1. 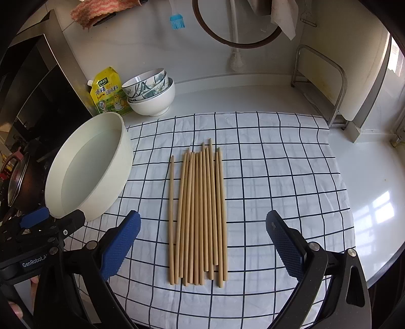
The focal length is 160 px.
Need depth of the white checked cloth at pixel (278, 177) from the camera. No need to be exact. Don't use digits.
two hundred fifty-eight millimetres
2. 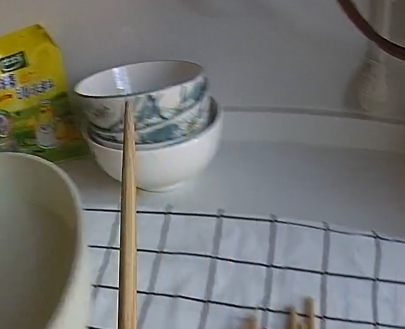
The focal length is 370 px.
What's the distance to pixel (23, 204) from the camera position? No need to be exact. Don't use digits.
three hundred thirty-two millimetres
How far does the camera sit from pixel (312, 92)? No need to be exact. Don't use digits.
four hundred fourteen millimetres
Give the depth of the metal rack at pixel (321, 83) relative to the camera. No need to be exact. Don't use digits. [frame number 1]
two hundred sixty-two millimetres
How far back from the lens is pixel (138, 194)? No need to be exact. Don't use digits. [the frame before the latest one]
two hundred eighty-four millimetres
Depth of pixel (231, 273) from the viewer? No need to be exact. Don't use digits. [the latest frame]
two hundred ninety-four millimetres
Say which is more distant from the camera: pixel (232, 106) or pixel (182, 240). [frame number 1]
pixel (232, 106)
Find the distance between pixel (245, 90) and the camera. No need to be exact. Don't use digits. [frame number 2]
four hundred nineteen millimetres
